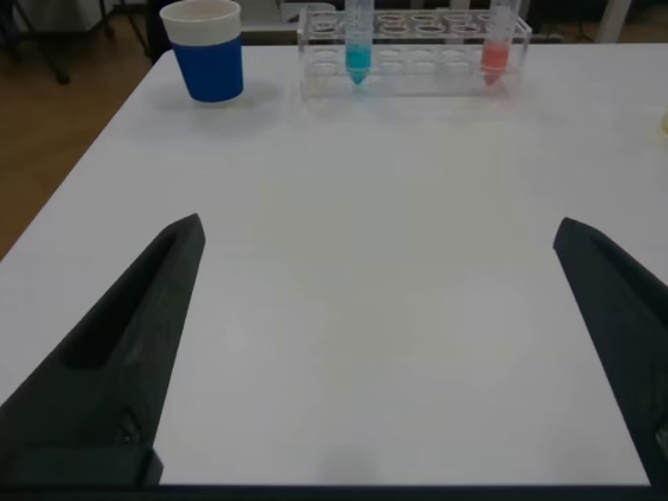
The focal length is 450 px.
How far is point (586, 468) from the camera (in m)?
0.215
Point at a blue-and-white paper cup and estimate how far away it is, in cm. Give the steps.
Location: (208, 81)
Endpoints: (174, 52), (241, 49)
Size in the image = √((241 - 174)² + (52 - 49)²) = 67 px
Physical size ≈ 6.5 cm
Depth = focal length × physical size / size in the image = 450 × 6.5 / 67 = 43.7 cm
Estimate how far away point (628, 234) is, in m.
0.334
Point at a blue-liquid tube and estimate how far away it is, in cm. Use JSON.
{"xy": [359, 46], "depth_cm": 46.6}
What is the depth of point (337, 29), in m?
0.496
